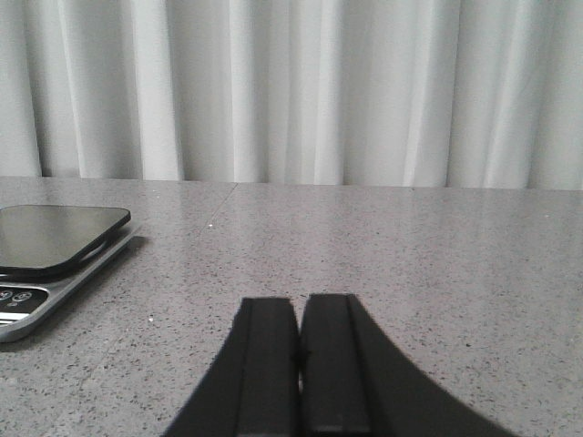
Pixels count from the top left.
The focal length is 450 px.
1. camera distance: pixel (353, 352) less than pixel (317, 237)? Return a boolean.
true
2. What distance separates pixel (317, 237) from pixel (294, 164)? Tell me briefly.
Around 10.2 inches.
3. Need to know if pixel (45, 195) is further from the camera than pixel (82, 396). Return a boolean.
true
